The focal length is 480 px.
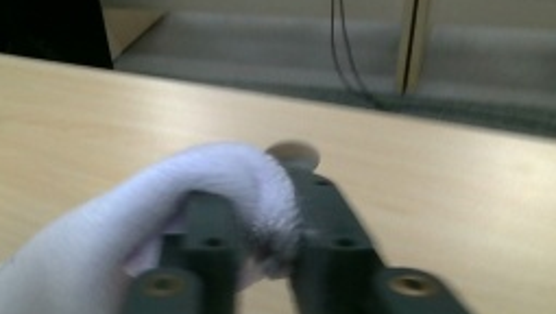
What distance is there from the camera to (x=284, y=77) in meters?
1.732

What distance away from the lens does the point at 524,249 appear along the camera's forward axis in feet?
1.072

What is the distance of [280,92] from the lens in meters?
1.656

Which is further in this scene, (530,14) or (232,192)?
(530,14)

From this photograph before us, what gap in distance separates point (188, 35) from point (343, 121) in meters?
1.729

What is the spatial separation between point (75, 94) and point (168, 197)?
18.79 inches

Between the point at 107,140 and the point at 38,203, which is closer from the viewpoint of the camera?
the point at 38,203

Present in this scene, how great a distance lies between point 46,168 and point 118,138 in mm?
74

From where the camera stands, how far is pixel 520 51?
172.8cm

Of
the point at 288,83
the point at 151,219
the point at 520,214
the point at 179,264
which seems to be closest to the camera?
the point at 179,264

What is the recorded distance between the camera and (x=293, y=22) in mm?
1997

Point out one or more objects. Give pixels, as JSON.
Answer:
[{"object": "towel", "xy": [62, 291]}]

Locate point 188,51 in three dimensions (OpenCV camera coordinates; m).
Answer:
(-0.371, -0.434, 1.939)

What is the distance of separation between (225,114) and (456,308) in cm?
41.3

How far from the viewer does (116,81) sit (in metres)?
0.534

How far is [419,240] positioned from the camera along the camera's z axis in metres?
0.337

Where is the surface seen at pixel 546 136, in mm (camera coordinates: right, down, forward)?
(735, -55, 1418)

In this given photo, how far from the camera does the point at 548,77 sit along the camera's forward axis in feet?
5.299
